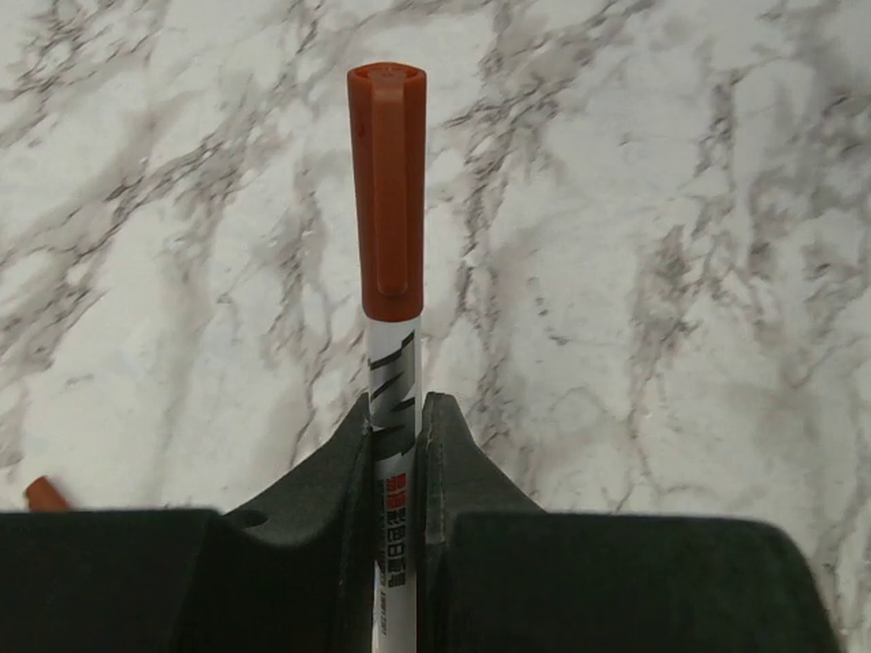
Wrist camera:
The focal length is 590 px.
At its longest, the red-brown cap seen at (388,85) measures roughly 4.1 cm.
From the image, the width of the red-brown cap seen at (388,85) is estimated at 1.1 cm.
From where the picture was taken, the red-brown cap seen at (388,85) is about 8.8 cm away.
